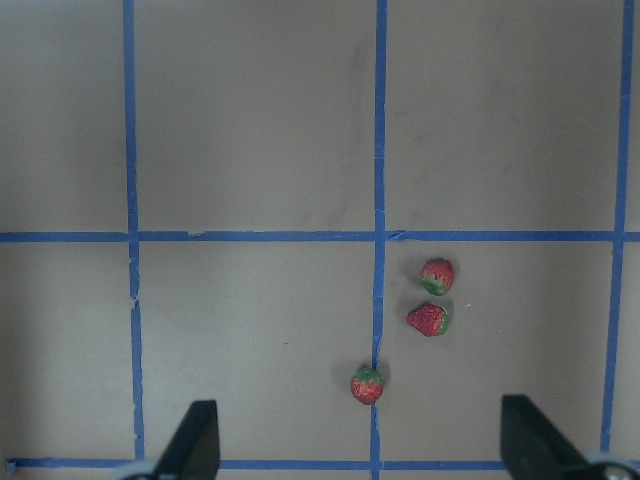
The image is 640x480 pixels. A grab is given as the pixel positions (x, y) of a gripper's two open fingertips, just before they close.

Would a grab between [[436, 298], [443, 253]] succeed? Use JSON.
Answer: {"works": true}

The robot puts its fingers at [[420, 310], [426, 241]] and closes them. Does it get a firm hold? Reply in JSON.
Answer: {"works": false, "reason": "blocked"}

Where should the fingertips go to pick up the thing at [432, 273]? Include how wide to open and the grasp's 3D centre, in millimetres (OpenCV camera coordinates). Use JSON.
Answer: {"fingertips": [[396, 274], [469, 275]], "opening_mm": 71, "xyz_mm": [109, 32, 453]}

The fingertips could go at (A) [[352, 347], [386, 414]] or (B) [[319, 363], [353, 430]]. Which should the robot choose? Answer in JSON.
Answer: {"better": "A", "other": "misses"}

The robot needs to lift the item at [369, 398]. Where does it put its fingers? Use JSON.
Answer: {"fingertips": [[340, 388], [391, 376]]}

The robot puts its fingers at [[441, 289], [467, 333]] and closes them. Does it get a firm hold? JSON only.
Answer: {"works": false, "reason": "slips"}

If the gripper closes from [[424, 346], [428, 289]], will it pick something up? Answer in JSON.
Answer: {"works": false, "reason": "blocked"}

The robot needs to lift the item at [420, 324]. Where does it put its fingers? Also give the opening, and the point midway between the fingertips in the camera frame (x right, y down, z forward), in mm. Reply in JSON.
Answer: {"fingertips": [[397, 301], [455, 335]], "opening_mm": 67, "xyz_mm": [104, 76, 457]}

